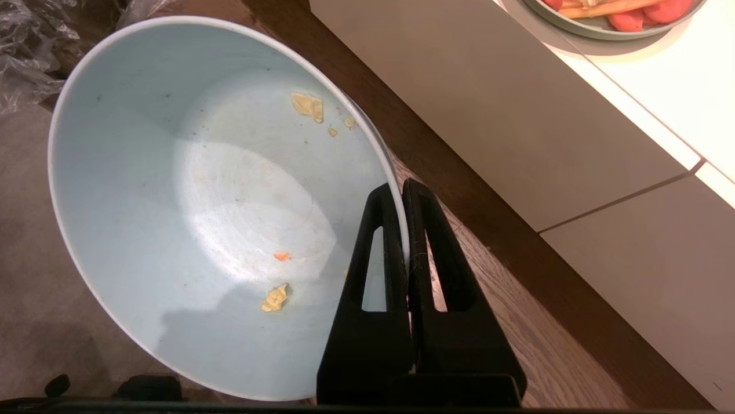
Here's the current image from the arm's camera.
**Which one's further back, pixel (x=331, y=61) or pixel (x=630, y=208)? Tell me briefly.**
Pixel (x=331, y=61) is deeper.

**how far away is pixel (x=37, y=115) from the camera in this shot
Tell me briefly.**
Roughly 0.779 meters from the viewpoint.

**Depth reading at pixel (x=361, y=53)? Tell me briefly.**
0.683 meters or so.

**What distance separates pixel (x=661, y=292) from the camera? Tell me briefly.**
About 0.468 meters from the camera.

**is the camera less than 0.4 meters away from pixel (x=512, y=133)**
no

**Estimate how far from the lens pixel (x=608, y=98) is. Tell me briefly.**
Pixel (x=608, y=98) sits about 0.342 meters away.

